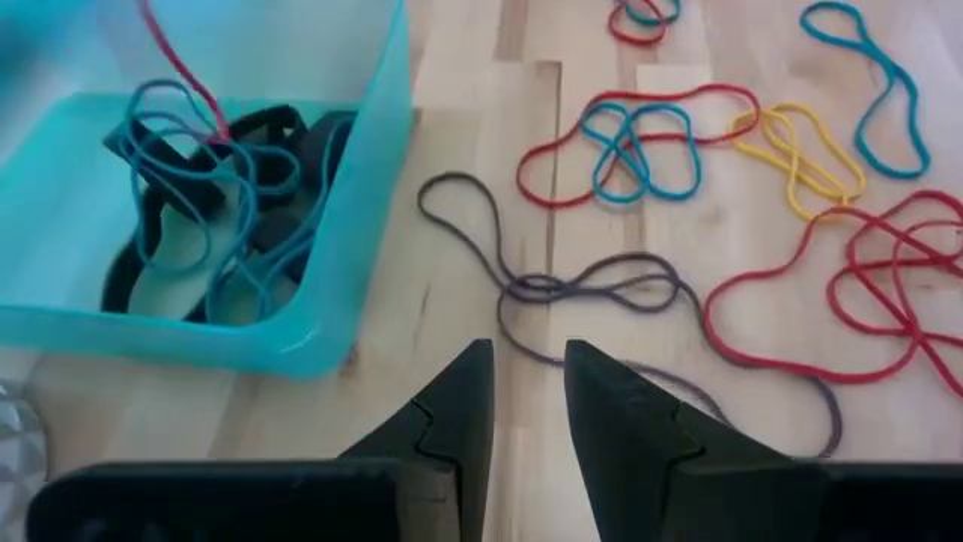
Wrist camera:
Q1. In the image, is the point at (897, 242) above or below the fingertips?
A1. Above

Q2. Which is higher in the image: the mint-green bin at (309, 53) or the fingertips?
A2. The mint-green bin at (309, 53)

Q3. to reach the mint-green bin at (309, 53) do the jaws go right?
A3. No

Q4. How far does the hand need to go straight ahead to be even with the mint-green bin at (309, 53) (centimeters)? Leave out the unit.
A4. 19.6

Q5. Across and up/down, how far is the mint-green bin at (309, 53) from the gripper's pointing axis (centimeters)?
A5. left by 10.8, then up by 8.0

